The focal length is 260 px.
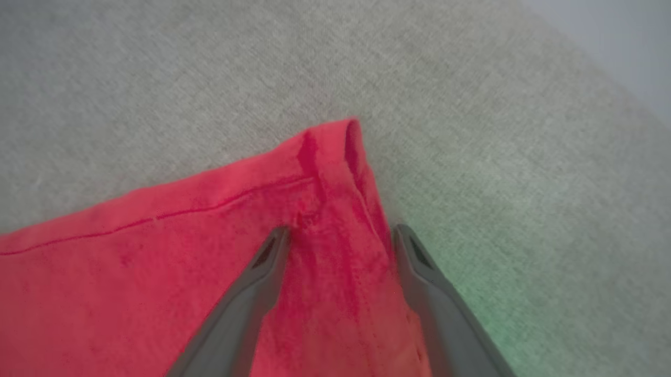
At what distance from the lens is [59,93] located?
123 mm

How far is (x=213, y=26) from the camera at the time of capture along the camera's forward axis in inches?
4.96

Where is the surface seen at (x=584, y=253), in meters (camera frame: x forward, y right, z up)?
(0.111, 0.112, -0.030)

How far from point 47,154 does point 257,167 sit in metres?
0.11

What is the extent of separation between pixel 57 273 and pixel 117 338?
0.133ft

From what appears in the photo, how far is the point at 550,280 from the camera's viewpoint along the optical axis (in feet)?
0.36

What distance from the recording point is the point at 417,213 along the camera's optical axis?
4.45 inches

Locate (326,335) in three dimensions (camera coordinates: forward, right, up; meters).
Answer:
(0.100, -0.003, -0.058)

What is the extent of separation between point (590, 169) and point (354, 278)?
12.2 centimetres

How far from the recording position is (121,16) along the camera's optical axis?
12.8cm

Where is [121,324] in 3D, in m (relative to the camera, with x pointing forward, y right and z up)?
(0.106, -0.092, -0.059)

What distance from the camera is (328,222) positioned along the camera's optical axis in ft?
0.35

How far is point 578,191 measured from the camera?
115 millimetres

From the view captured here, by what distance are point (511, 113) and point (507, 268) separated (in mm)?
71

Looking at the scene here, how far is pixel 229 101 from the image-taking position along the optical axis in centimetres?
12.0

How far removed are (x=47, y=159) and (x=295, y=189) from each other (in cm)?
12.6

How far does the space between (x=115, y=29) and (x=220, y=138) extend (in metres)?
0.09

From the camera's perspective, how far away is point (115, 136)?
0.12 metres
